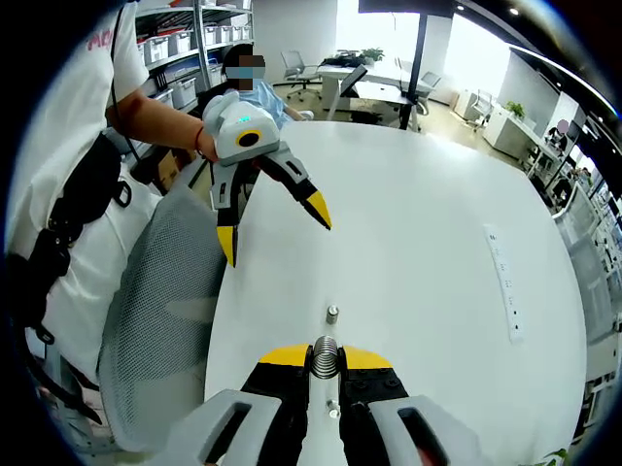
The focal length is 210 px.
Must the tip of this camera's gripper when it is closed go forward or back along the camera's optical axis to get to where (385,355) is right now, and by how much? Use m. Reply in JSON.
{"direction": "forward", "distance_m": 0.143}

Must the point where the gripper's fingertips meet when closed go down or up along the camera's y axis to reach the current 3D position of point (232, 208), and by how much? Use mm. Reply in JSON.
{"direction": "up", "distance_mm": 109}

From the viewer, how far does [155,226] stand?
248 millimetres

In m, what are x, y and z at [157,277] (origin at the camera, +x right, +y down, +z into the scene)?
(-0.250, 0.044, 0.246)

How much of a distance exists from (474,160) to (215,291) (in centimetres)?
92.1

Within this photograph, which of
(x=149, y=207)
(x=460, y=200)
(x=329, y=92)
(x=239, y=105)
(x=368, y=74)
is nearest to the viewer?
(x=239, y=105)

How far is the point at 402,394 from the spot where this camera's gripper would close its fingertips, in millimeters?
71

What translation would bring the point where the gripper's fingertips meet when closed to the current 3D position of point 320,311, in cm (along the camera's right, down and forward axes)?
(-0.3, 3.4, 18.2)

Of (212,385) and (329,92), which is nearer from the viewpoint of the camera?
(212,385)

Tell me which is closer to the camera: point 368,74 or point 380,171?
point 380,171

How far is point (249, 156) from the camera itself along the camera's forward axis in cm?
22.8

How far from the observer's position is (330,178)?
466 millimetres

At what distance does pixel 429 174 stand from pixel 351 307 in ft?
1.43

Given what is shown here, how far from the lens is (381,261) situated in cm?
35.2

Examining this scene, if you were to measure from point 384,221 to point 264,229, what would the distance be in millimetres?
236

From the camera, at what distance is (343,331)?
0.29 meters

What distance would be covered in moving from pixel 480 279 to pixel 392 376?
39.8 cm

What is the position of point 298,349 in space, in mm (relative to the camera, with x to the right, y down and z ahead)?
(-10, 50, 94)

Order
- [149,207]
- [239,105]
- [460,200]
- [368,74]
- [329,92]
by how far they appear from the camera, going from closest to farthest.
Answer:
[239,105] < [149,207] < [460,200] < [368,74] < [329,92]

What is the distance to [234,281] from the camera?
0.33m

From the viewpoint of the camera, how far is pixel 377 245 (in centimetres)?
37.0

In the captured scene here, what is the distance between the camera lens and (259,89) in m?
0.79

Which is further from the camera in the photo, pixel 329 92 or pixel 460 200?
pixel 329 92

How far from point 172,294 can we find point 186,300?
0.089 feet

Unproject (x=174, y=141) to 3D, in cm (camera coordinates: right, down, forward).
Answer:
(-23.6, -17.5, 24.0)

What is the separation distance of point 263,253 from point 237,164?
6.87 inches

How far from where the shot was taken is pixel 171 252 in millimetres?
272
